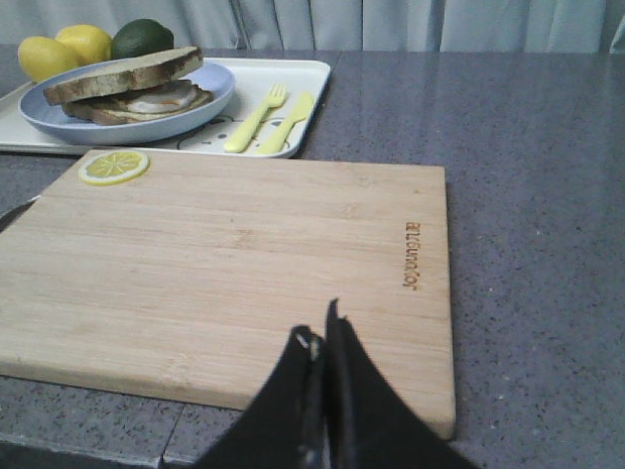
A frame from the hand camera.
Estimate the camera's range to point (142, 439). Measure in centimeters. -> 25.5 cm.
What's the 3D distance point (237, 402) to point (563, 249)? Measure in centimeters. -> 25.0 cm.
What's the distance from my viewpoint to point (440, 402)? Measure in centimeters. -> 24.6 cm.
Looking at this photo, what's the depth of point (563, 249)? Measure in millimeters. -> 356 mm.
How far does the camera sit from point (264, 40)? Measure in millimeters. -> 749 mm.
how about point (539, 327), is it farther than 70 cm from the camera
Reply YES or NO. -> NO.
